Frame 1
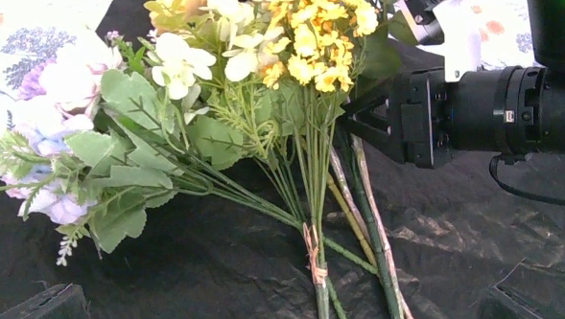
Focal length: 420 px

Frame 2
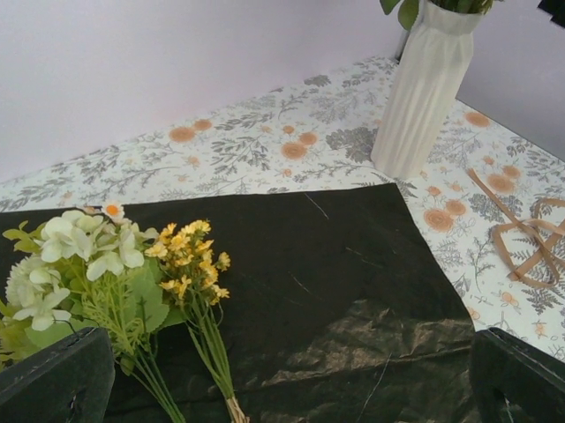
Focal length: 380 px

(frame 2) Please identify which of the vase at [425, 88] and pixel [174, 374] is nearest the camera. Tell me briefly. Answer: Pixel [174, 374].
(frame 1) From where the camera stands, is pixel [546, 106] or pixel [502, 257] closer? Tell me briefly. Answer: It's pixel [546, 106].
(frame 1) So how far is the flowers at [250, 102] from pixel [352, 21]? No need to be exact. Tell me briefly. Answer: It comes to 4 inches.
